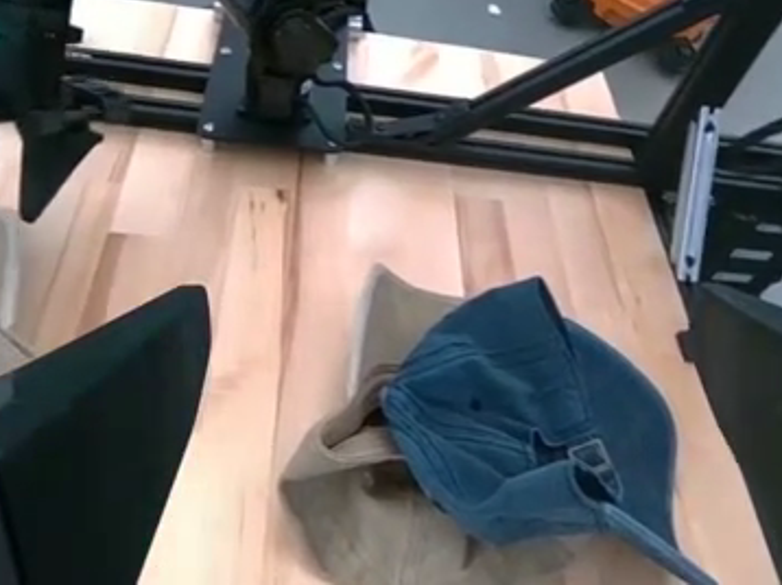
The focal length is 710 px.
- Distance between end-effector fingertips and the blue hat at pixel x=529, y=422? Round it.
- roughly 15 in
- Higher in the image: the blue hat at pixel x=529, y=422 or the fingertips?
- the fingertips
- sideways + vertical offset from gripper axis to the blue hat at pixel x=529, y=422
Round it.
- 3 in to the right, 9 in down
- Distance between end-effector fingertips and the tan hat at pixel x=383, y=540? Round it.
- roughly 14 in
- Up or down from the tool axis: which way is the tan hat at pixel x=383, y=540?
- down
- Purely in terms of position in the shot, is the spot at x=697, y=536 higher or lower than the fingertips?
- lower
